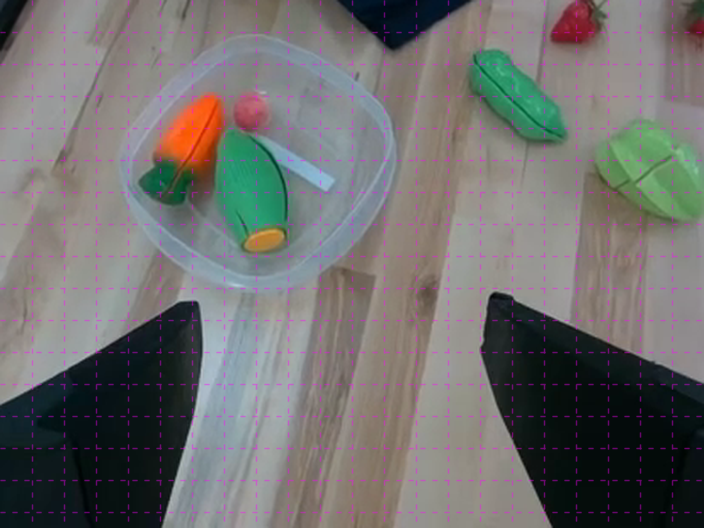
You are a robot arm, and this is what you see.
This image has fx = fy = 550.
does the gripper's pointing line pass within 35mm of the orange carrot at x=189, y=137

no

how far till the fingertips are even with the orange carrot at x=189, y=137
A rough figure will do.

About 292mm.

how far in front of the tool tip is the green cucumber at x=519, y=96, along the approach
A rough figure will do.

Around 314mm forward.

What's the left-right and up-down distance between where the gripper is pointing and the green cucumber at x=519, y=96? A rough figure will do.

Roughly 158mm to the right and 8mm up.

